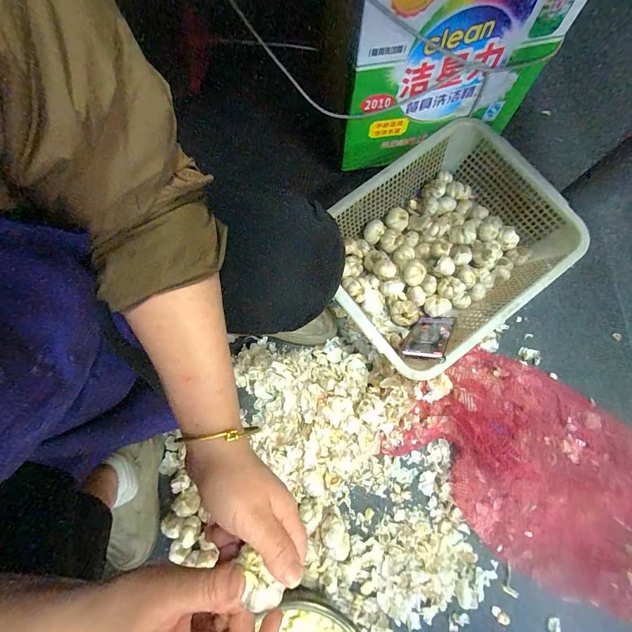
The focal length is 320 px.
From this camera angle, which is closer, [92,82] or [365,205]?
[92,82]

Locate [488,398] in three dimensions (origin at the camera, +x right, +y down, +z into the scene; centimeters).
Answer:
(36.4, 17.4, 67.2)

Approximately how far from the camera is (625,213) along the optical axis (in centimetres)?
77.5

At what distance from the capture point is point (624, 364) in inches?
27.53

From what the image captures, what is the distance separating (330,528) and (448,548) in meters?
0.238

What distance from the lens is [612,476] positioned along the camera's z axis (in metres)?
0.644

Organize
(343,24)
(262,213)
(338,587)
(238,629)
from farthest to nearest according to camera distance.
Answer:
(338,587) → (343,24) → (262,213) → (238,629)

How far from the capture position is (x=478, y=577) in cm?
61.8

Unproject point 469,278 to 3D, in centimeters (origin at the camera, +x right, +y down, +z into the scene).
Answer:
(32.8, -7.9, 67.7)

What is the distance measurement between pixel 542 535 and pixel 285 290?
0.723 metres

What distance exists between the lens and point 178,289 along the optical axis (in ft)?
0.795

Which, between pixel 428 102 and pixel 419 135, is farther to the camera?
pixel 419 135

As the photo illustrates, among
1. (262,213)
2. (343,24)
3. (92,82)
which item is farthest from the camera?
(343,24)

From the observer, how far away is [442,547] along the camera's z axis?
62.8 cm

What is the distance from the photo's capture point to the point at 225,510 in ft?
0.742

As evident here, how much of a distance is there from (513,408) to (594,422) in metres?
0.165

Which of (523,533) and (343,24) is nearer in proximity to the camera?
(343,24)

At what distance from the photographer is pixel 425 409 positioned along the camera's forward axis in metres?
0.660

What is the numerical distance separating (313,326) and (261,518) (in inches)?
17.92

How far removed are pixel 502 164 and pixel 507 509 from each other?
0.695 m

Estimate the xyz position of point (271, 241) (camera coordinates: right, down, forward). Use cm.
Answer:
(-4.7, -7.9, 33.8)

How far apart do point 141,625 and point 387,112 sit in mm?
766

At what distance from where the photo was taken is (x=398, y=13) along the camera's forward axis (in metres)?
0.470
